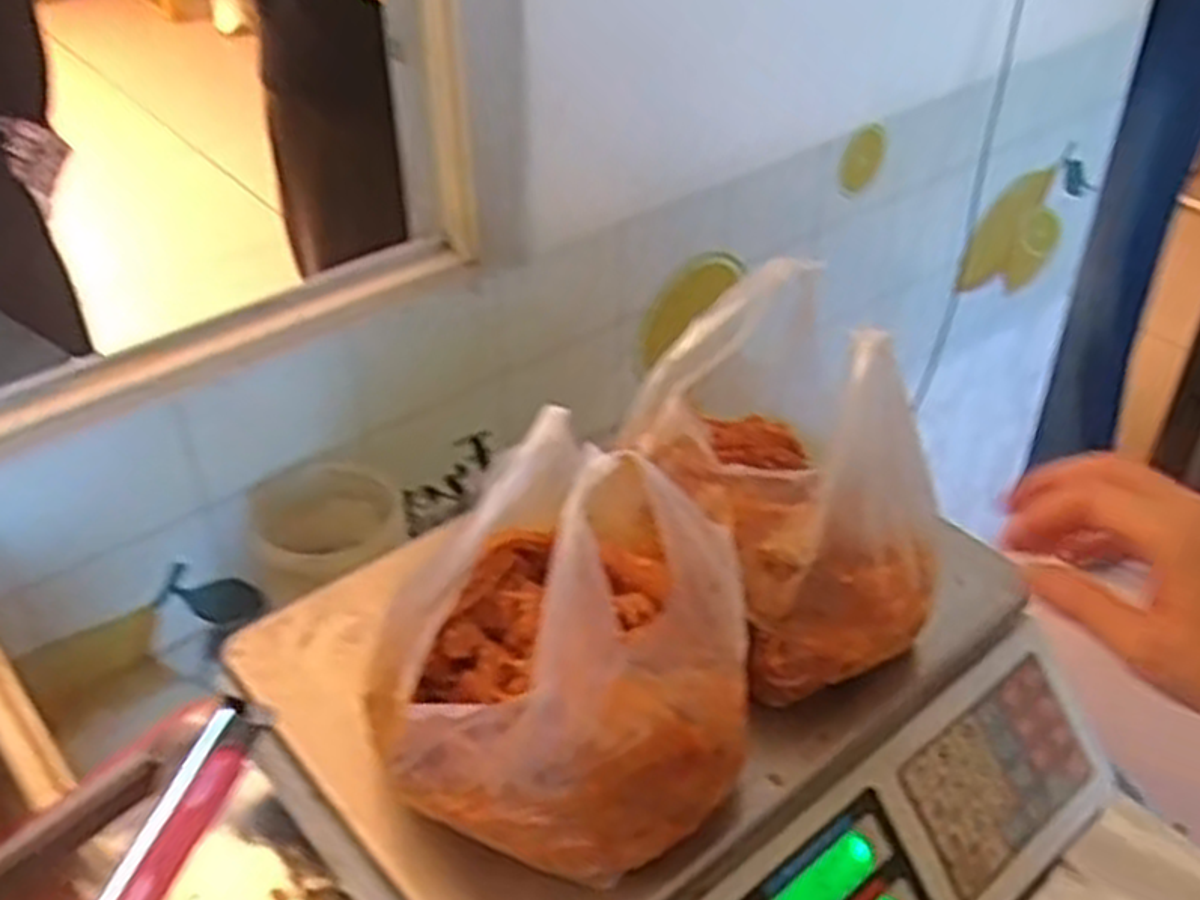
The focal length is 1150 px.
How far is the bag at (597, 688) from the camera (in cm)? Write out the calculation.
Endpoints: (685, 493), (426, 818)
True size ≈ 16.0 cm
Apparent size = √((685 − 426)² + (818 − 493)²) = 416 px
Distance = focal length × true size ÷ apparent size = 1150 × 16.0 ÷ 416 = 44.2 cm
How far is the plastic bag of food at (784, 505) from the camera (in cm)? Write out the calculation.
Endpoints: (709, 308), (897, 658)
True size ≈ 17.6 cm
Apparent size = √((897 − 709)² + (658 − 308)²) = 397 px
Distance = focal length × true size ÷ apparent size = 1150 × 17.6 ÷ 397 = 51.0 cm
